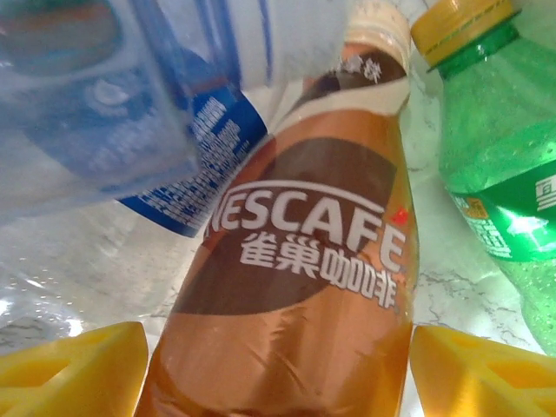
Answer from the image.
depth order pixel column 453, row 60 vs pixel column 346, row 80 - farther: pixel column 453, row 60
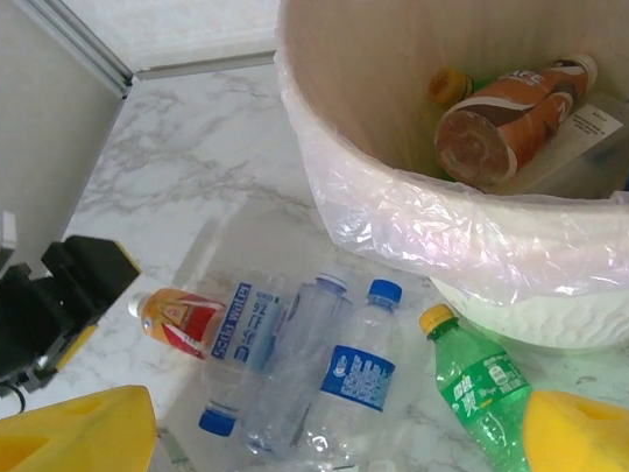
depth order pixel column 5, row 394 vs pixel column 142, row 230 - farther: pixel column 142, row 230
